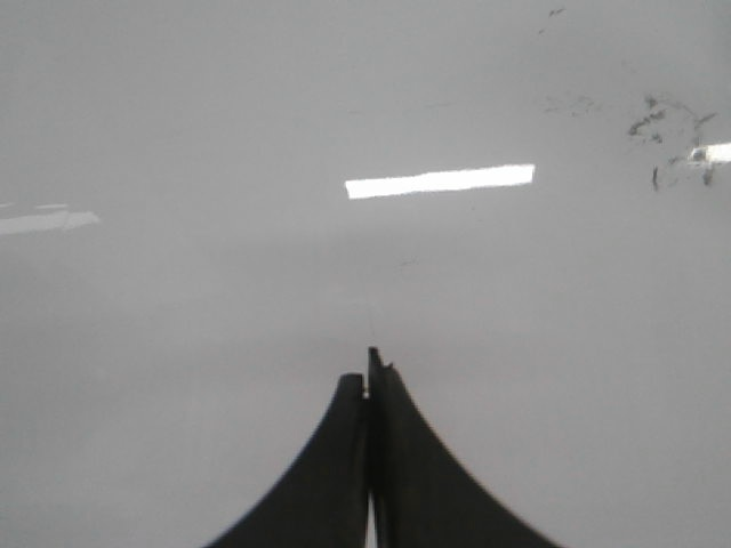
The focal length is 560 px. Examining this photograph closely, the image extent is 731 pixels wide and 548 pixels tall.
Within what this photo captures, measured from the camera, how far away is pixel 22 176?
364 millimetres

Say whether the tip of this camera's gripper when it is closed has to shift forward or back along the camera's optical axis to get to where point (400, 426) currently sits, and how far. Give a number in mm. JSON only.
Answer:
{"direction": "back", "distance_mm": 26}

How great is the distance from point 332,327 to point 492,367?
10.6 centimetres

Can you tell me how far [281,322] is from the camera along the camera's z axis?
36.7 cm

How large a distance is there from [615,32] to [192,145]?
0.26 metres

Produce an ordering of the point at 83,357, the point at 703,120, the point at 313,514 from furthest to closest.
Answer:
the point at 83,357, the point at 703,120, the point at 313,514

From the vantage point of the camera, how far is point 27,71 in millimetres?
355

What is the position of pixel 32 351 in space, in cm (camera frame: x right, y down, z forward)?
(-22.1, 6.0, 38.0)

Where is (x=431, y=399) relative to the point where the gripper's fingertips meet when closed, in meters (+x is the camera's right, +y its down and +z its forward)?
(0.042, 0.058, 0.251)

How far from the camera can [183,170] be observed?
0.36 meters

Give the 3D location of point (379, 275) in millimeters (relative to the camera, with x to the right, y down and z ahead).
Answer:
(11, 9, 357)

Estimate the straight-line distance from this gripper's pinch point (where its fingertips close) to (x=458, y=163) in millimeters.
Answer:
253

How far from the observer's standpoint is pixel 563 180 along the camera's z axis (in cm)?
34.3

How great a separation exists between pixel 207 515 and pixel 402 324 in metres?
0.19

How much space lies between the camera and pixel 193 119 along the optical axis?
0.35 m

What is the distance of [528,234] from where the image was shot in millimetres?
348

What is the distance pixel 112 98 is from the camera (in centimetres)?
35.3

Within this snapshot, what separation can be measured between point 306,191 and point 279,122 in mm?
45

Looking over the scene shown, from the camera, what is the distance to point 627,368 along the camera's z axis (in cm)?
35.8

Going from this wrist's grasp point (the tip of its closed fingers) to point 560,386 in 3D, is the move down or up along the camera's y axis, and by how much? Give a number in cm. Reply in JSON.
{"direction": "down", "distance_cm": 4.8}

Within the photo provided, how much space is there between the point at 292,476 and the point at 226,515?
356 mm

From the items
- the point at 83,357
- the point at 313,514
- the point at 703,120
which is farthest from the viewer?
the point at 83,357

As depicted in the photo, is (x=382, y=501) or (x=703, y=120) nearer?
(x=382, y=501)

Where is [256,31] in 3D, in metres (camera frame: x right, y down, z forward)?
(-0.064, -0.139, 0.342)

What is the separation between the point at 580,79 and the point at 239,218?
22.3 cm

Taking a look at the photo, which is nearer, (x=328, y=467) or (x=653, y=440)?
(x=328, y=467)
